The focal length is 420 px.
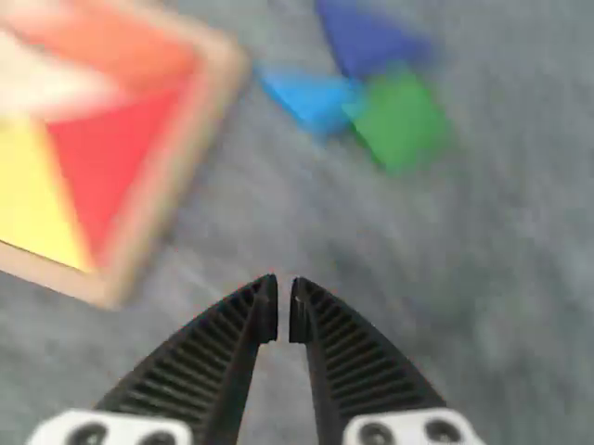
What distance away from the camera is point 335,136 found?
0.185 metres

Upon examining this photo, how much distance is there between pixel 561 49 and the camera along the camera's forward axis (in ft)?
0.664

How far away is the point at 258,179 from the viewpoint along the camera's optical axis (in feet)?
0.590

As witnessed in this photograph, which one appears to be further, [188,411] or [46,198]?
[46,198]

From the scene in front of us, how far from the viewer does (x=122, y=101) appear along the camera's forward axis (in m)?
0.170

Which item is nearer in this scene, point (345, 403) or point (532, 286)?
point (345, 403)

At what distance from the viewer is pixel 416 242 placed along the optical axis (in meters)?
0.185

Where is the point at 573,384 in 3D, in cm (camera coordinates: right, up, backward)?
(12.1, -7.3, -18.9)

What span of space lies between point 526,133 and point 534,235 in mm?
48

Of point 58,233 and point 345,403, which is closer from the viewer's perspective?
point 345,403

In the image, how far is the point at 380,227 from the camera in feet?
0.603

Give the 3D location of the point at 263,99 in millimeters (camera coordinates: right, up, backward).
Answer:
(-19, 54, -183)

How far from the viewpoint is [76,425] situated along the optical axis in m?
0.070

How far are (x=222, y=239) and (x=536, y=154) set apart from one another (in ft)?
0.489

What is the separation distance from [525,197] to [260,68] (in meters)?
0.134

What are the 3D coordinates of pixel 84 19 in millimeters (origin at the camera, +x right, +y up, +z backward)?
(-92, 85, -174)

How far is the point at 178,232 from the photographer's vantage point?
17.4 cm

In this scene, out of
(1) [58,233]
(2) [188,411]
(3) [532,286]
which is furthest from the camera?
(3) [532,286]

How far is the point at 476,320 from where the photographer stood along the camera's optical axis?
0.185 m

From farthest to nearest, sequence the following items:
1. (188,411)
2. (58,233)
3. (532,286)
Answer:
1. (532,286)
2. (58,233)
3. (188,411)

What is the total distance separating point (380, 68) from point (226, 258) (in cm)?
10.5

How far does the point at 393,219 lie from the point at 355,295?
3.7 centimetres
